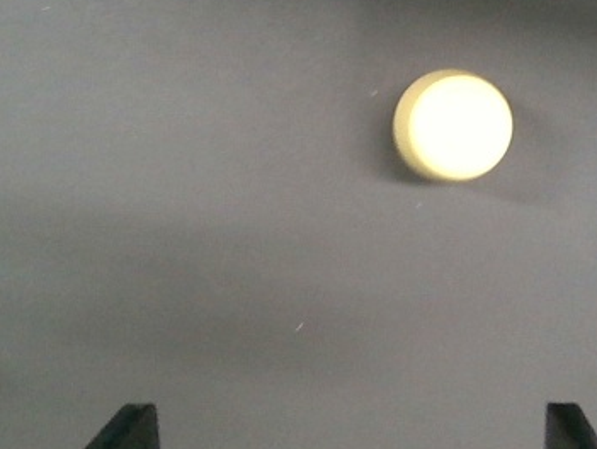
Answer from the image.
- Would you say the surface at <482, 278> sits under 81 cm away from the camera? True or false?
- true
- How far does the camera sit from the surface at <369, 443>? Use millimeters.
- 480 mm
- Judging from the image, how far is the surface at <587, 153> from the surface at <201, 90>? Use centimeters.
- 26.8 cm
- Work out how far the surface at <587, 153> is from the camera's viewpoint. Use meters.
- 0.426 m
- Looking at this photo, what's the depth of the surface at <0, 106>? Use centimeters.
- 48.2 cm
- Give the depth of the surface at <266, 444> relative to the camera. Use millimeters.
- 491 mm
